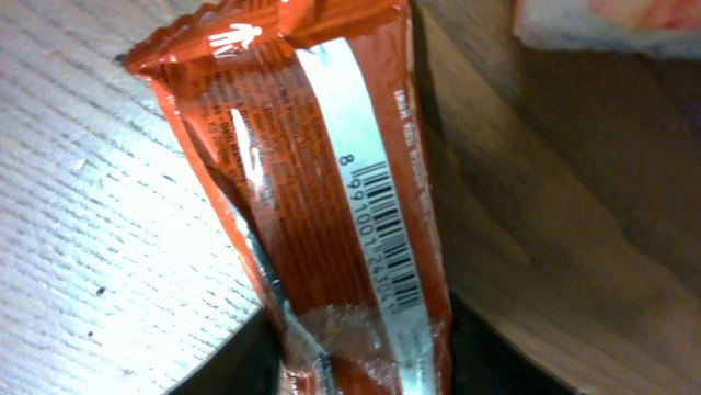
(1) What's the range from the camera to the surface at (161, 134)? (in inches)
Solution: 2.9 in.
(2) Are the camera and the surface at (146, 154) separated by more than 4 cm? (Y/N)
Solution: Y.
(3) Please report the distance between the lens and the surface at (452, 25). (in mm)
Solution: 69 mm.
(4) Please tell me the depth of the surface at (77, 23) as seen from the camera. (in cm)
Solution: 7.0 cm.
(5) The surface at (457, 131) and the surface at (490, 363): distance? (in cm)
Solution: 4.6 cm.
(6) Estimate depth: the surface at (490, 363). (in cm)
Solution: 6.3 cm.
